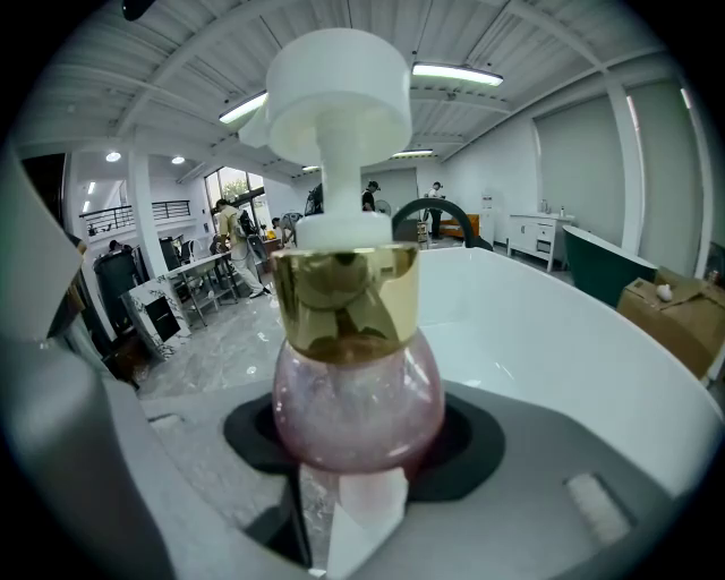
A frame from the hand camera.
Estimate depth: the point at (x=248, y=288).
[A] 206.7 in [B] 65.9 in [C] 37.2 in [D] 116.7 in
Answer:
[D] 116.7 in
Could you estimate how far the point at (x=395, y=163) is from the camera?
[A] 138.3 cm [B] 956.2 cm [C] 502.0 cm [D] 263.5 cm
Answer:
[C] 502.0 cm
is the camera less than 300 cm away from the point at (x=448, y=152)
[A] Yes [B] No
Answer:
[B] No
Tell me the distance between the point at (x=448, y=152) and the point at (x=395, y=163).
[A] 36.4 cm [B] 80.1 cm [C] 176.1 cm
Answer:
[C] 176.1 cm
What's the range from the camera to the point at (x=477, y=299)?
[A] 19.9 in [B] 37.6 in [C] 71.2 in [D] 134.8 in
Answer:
[B] 37.6 in
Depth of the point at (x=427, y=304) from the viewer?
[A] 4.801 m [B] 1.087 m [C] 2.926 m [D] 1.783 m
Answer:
[B] 1.087 m
